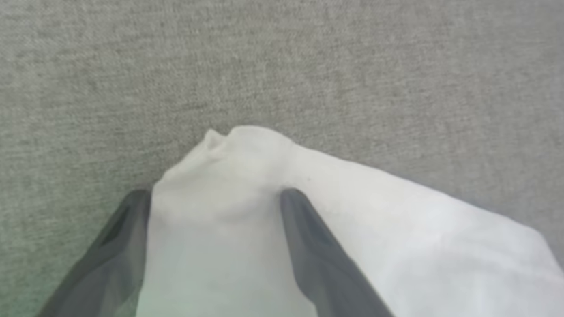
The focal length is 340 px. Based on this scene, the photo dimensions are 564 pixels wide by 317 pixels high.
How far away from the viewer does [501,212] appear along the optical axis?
0.14 meters

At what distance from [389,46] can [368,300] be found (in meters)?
0.09

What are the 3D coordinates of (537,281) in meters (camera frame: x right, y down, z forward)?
(0.099, 0.048, 0.140)

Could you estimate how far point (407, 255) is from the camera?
0.404ft

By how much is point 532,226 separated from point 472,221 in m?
0.03

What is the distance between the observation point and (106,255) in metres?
0.07

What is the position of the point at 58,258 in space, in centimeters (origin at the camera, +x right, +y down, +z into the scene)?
(-6.3, 2.9, 8.5)

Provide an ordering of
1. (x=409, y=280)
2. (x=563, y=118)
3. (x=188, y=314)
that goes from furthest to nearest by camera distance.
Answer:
(x=563, y=118)
(x=409, y=280)
(x=188, y=314)

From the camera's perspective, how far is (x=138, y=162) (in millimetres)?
95

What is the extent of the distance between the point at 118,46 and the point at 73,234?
0.06 metres

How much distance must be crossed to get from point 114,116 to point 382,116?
89mm

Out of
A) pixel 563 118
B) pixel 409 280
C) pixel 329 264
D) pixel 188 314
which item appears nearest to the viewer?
pixel 329 264

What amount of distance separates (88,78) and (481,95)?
139mm

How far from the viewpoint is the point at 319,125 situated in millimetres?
115

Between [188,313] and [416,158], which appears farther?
[416,158]

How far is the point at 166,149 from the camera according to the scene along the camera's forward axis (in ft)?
0.32

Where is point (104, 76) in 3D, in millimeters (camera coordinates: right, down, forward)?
(-52, -25, 93)

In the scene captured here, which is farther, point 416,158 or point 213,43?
point 416,158

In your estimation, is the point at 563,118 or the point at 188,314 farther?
the point at 563,118

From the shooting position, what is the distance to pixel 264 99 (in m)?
0.11

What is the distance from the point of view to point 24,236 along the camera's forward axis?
82 mm

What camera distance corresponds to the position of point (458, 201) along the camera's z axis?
13.3 cm
